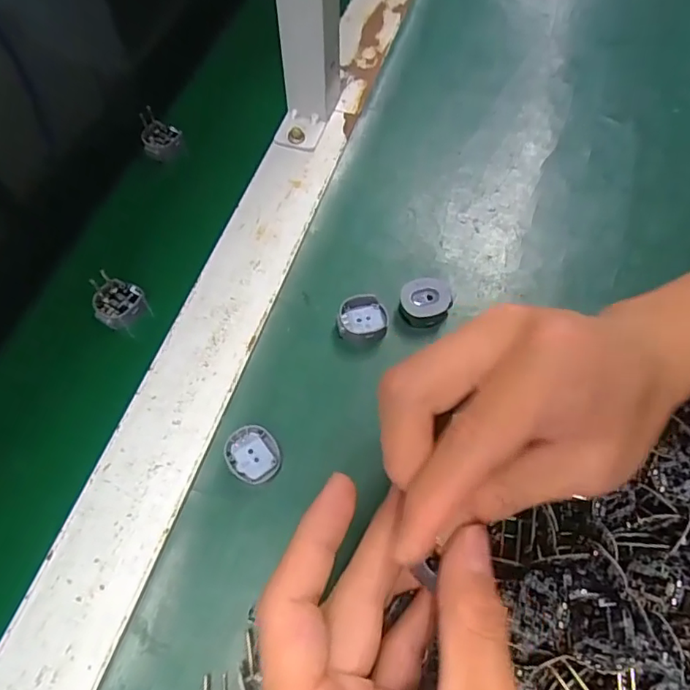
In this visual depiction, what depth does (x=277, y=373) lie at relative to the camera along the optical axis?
303 millimetres

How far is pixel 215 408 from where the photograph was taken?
0.29 meters

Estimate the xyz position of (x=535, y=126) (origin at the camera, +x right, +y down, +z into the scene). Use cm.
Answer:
(13.5, -15.6, 39.1)

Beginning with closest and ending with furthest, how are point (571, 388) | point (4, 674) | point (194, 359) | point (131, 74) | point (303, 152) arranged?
point (571, 388)
point (4, 674)
point (194, 359)
point (303, 152)
point (131, 74)

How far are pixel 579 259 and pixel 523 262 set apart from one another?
35 mm

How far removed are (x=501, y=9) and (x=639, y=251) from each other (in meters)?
0.25

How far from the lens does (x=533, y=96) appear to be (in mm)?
407

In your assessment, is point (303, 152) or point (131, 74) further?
point (131, 74)

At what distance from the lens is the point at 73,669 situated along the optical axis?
237mm

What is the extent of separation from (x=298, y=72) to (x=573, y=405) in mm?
297

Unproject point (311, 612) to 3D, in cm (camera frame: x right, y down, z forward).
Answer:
(-1.0, 7.7, 15.8)

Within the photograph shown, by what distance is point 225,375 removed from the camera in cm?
30.2

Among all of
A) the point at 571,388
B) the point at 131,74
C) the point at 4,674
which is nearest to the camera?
the point at 571,388

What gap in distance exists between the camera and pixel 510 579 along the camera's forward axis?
23.0 centimetres

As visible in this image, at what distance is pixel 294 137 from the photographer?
1.247 ft

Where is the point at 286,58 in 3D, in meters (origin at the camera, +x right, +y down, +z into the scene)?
(-0.038, -0.188, 0.360)

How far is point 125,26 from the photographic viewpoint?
2.773 feet

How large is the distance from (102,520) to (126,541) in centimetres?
1.6

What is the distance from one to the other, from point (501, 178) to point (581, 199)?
53 mm

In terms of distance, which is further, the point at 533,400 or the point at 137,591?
the point at 137,591

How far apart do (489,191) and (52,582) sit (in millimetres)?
331

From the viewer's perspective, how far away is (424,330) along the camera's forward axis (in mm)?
316

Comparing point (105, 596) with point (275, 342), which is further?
point (275, 342)
